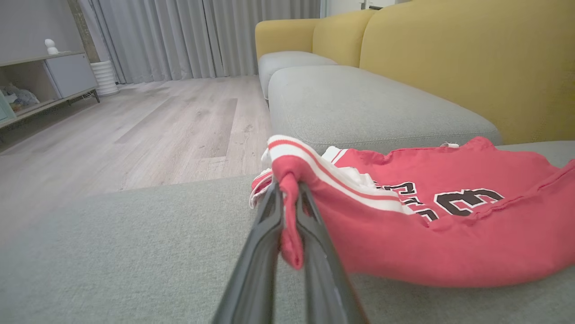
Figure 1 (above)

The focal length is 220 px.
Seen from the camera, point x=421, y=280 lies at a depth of 13 centimeters.
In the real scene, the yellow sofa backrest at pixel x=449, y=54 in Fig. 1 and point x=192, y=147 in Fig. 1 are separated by 125 centimeters, point to point.
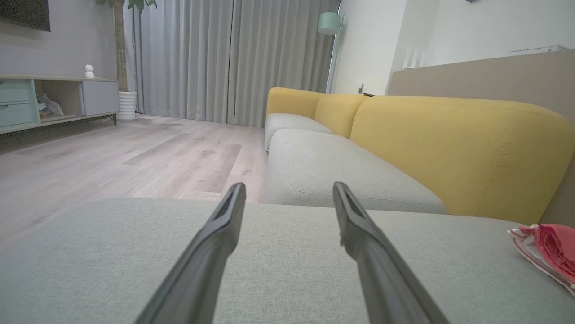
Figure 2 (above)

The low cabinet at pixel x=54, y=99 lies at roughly 189 centimeters from the camera.
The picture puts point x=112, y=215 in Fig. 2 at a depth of 35 centimeters.
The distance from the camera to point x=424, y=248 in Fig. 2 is 34 centimeters.
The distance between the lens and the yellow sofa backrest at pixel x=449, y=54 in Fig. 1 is 74 centimeters.
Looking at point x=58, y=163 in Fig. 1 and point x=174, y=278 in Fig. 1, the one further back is point x=58, y=163 in Fig. 1.
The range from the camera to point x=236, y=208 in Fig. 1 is 25 centimeters.
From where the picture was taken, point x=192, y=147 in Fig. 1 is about 125 centimeters away.
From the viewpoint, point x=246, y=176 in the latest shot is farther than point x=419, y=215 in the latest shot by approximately 106 centimeters.
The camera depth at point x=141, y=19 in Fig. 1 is 278 centimeters.
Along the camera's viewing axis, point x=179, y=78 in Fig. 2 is 335 centimeters out.
